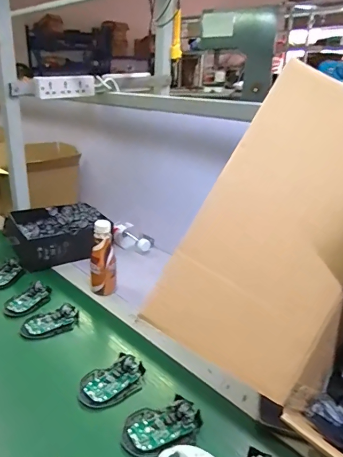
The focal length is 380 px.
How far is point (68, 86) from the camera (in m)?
0.99
